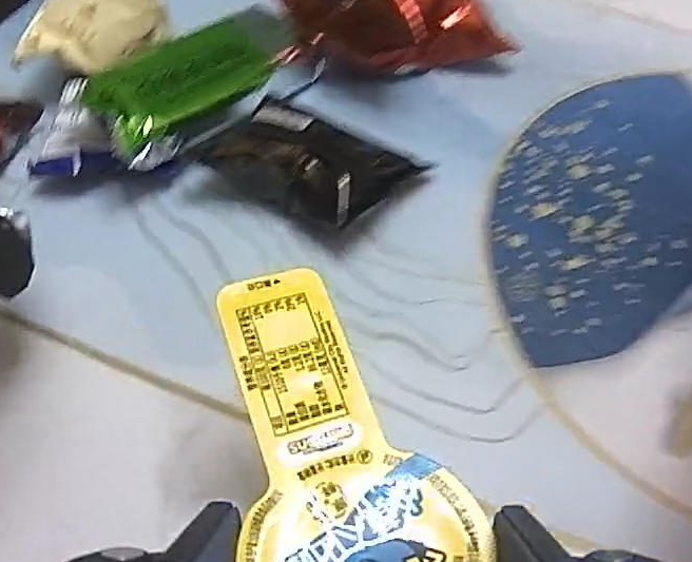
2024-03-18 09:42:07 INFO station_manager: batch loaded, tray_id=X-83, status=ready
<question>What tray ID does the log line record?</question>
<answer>The tray ID recorded is X-83.</answer>
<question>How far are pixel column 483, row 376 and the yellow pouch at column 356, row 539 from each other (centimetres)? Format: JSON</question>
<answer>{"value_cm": 12.0}</answer>
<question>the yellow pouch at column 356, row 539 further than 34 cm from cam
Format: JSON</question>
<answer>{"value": false}</answer>
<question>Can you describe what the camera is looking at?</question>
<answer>Several shiny wrapped packets in different colours lie together on a pale blue and white patterned surface. Nearer the camera is a bright yellow item with a rounded end and a narrower printed strip, between two dark gripper fingers. A dark blue patch with yellowish speckles is on the right.</answer>
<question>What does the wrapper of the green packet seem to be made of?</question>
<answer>Shiny plastic or foil</answer>
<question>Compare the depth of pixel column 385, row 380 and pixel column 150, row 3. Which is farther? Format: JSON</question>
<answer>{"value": "pixel column 150, row 3"}</answer>
